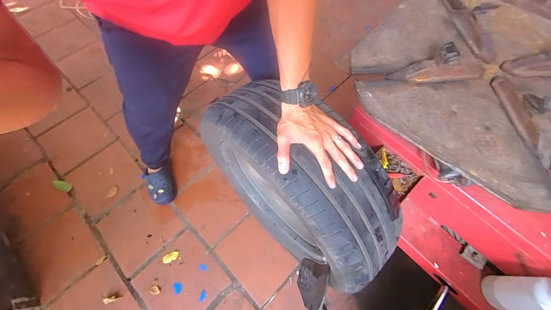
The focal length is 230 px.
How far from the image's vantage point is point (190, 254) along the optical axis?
1.02 meters

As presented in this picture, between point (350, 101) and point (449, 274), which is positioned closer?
point (449, 274)

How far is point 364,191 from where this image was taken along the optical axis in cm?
48.3

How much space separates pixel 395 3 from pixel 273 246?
6.401 feet

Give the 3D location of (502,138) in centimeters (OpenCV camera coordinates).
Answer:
(45.8, -3.4, 47.3)

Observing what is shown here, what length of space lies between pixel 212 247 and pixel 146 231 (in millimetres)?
313

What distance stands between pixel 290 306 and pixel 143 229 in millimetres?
718

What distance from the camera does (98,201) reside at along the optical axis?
111.2 centimetres

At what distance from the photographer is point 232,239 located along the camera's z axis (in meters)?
1.04

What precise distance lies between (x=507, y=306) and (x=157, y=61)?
112.5 centimetres

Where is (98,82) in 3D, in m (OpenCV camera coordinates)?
(-1.284, -0.523, 1.707)

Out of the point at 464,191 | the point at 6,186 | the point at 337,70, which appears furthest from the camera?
the point at 337,70

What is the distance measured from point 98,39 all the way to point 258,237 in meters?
1.91

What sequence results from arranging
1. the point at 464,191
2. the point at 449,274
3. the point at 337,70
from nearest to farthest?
the point at 464,191
the point at 449,274
the point at 337,70

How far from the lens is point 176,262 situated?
100.1 cm

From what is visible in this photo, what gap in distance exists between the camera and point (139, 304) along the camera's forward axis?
93.0cm

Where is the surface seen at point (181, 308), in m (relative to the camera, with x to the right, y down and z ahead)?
(-0.367, 0.598, 0.918)

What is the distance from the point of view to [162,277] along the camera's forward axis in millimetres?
974

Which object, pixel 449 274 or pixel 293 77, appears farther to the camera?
pixel 449 274

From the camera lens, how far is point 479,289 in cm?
68.9

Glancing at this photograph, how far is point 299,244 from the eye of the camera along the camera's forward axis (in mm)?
893

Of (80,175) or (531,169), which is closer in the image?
(531,169)

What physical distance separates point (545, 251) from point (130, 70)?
1112 millimetres
